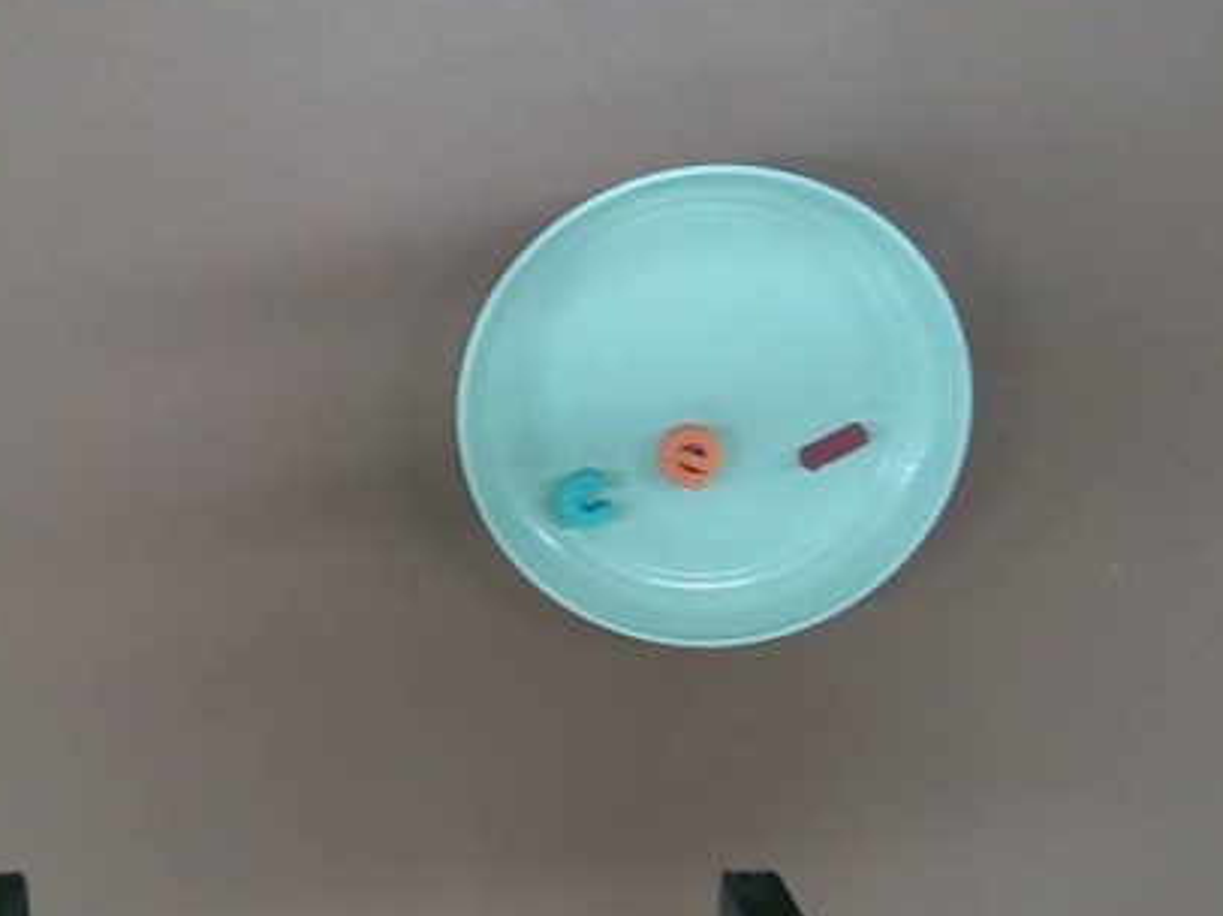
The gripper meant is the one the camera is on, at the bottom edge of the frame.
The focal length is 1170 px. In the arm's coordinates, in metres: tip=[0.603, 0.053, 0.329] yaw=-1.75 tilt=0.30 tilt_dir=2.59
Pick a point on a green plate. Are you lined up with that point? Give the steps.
Green plate: at (748, 305)
Where the gripper would land: (513, 325)
Offset right in the picture ~ 0.092 m
Offset up in the picture ~ 0.007 m
Picture right, in the arm's axes = (cos(yaw), sin(yaw)) = (cos(-1.75), sin(-1.75)) = (-0.178, -0.984)
Picture up, in the arm's axes = (-sin(yaw), cos(yaw)) = (0.984, -0.178)
Move = offset right * picture right + offset up * picture up = 0.092 * (-0.178, -0.984) + 0.007 * (0.984, -0.178) = (-0.009, -0.092) m
New position = tip + move = (0.603, 0.053) + (-0.009, -0.092) = (0.594, -0.039) m
Distance to move = sqrt((-0.009)**2 + (-0.092)**2) = 0.092 m
Lined up (within 0.02 m)? 0.092 >= 0.02, so no
